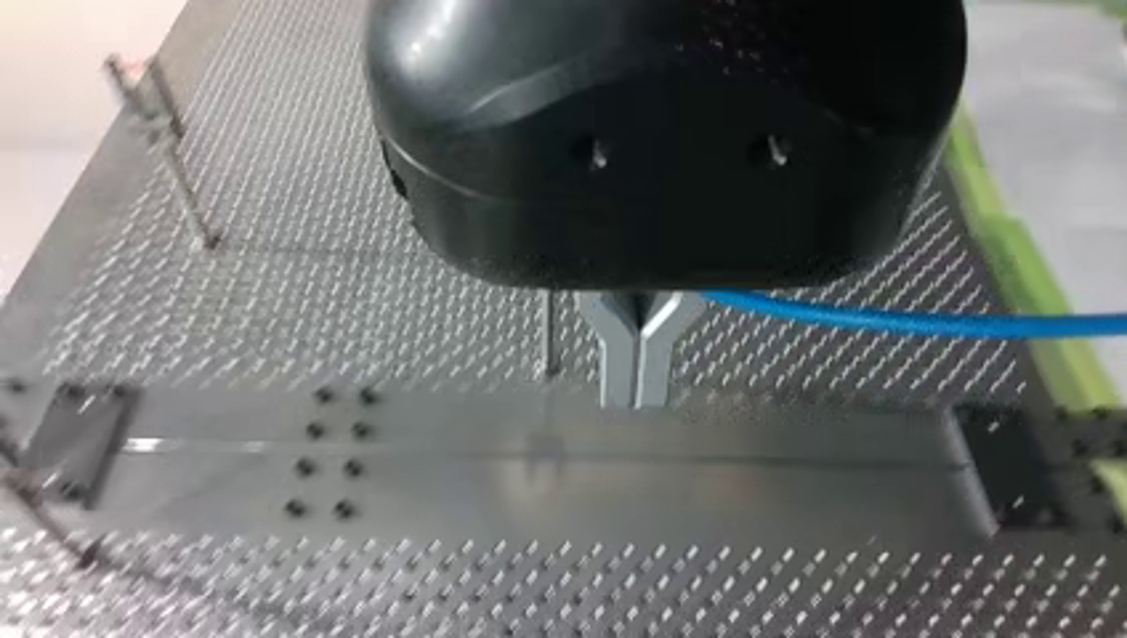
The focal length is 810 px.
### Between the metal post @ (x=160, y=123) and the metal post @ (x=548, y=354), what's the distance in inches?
approx. 12.5 inches

